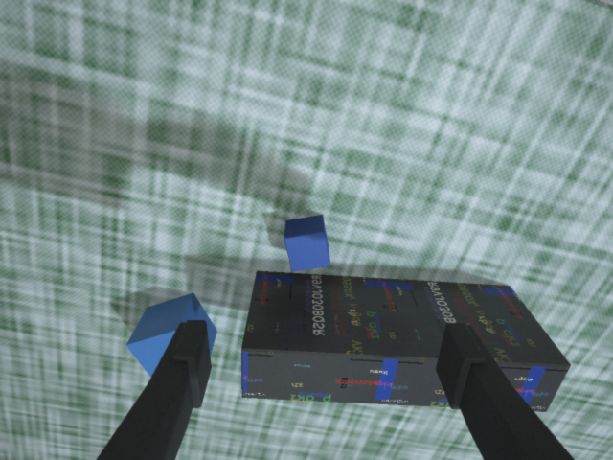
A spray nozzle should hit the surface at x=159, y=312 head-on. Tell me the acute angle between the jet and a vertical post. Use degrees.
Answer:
90
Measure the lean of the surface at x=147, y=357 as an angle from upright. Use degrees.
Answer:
90
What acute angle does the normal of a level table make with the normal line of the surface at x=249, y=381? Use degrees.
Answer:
0
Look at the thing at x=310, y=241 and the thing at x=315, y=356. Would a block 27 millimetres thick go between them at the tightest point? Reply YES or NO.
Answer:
NO
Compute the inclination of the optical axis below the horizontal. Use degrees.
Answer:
62
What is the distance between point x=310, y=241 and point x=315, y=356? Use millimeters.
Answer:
54
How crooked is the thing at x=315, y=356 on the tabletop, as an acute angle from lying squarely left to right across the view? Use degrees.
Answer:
4
